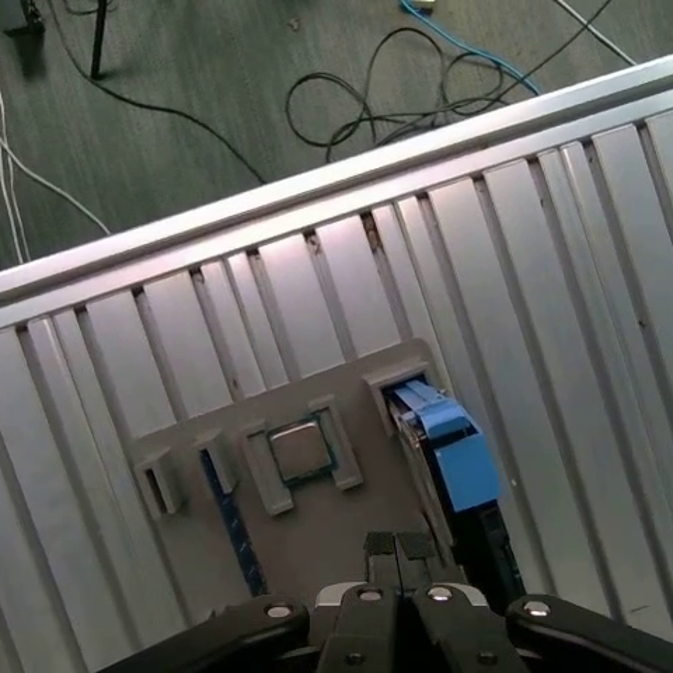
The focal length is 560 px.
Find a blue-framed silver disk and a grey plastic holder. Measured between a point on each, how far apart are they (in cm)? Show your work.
Blue-framed silver disk: at (300, 450), depth ~ 35.3 cm
Grey plastic holder: at (334, 523), depth ~ 36.8 cm
Difference in the image plane ~ 5.5 cm
Depth difference = 36.8 - 35.3 = 1.5 cm
Straight-line distance = sqrt(difference in the image plane**2 + depth difference**2) = sqrt(5.5**2 + 1.5**2) = 5.7 cm
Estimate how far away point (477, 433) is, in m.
0.221
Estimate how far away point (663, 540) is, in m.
0.387
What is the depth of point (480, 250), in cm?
37.8
